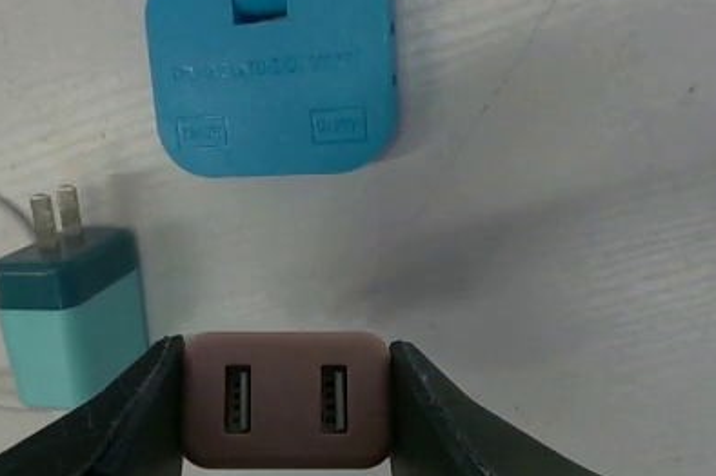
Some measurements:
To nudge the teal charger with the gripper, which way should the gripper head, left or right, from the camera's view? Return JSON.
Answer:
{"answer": "left"}
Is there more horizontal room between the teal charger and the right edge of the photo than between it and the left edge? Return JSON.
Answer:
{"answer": "yes"}
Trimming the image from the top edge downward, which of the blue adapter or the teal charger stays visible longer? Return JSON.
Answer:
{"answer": "the teal charger"}
